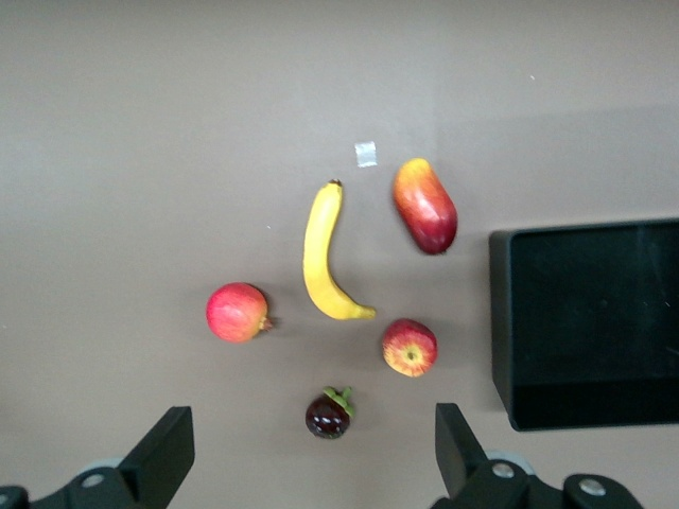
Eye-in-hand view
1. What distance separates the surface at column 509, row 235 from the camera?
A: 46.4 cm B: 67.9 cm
A
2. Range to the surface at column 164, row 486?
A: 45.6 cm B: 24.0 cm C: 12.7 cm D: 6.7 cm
C
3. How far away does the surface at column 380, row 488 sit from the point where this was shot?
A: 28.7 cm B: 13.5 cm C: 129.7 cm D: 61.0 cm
D
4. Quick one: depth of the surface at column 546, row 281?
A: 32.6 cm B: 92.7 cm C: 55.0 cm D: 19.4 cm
C
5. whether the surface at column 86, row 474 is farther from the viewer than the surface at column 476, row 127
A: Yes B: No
B
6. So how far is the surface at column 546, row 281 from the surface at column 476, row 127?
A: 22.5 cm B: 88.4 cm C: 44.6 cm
A
